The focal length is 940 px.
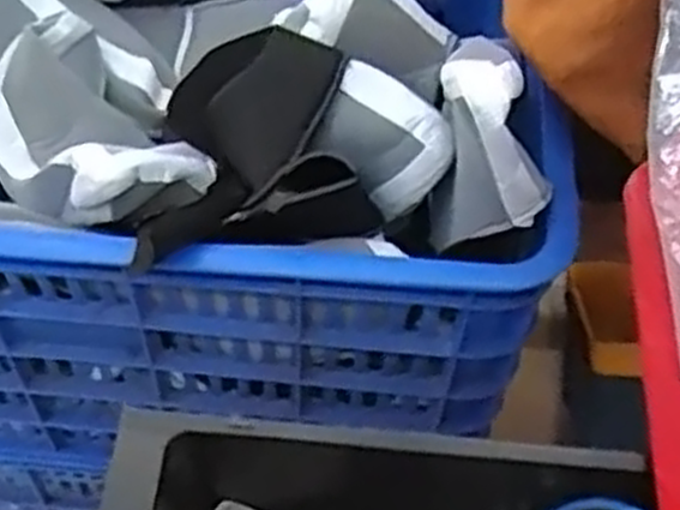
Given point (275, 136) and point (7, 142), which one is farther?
point (7, 142)

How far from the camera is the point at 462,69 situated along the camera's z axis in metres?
0.483

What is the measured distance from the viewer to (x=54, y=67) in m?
0.633

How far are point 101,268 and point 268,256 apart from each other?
0.095m

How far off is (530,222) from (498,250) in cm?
2.6

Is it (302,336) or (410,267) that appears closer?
(410,267)

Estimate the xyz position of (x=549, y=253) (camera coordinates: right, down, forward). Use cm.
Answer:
(11.1, -0.1, 50.5)

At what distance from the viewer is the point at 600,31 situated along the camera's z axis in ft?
1.626

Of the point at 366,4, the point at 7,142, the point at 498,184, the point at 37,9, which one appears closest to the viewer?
the point at 498,184

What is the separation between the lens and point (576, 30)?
1.661ft

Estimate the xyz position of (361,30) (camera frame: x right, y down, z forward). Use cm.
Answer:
(1.2, -13.1, 55.5)

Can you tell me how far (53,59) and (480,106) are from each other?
319mm

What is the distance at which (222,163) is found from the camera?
54.2 cm

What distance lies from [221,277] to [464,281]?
132 mm

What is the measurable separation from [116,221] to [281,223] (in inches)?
3.77

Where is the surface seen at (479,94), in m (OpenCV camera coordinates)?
(0.069, -0.080, 0.473)

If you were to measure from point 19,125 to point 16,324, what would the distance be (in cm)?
13.2

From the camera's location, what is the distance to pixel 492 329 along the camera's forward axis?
22.05 inches

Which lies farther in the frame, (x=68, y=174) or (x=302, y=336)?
(x=302, y=336)

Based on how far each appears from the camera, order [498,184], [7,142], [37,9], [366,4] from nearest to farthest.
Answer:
[498,184]
[366,4]
[7,142]
[37,9]

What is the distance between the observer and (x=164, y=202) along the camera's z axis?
54.1 cm

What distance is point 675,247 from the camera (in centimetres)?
29.1

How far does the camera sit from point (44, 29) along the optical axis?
638 mm
